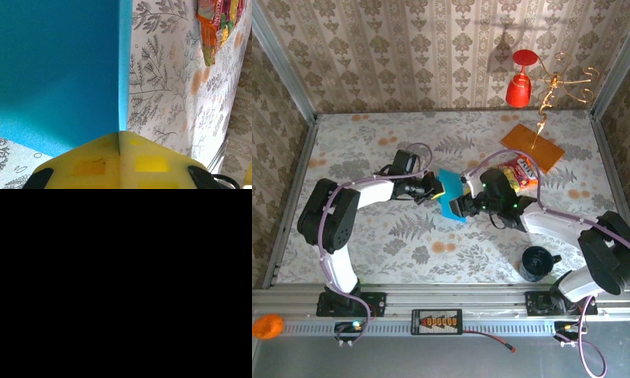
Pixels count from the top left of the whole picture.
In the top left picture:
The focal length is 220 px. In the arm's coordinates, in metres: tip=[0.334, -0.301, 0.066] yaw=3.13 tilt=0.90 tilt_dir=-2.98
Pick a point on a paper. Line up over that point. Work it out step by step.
Paper: at (54, 41)
Spot straight below the gripper: (77, 120)
Offset right in the image ≈ -0.007 m
Offset up in the image ≈ 0.043 m
Image right, in the arm's axes = (cos(yaw), sin(yaw)) = (cos(3.13), sin(3.13)) = (-1.000, 0.012)
Image up, in the arm's axes = (-sin(yaw), cos(yaw)) = (-0.012, -1.000)
Move = offset right × image right + offset up × image up = -0.007 × (-1.000, 0.012) + 0.043 × (-0.012, -1.000) = (0.006, -0.043) m
New position = tip + move = (0.334, -0.301) + (0.006, -0.043) = (0.340, -0.344) m
Distance to move = √(0.006² + (-0.043)²) = 0.043 m
Lined up already (within 0.02 m)? 0.043 ≥ 0.02, so no
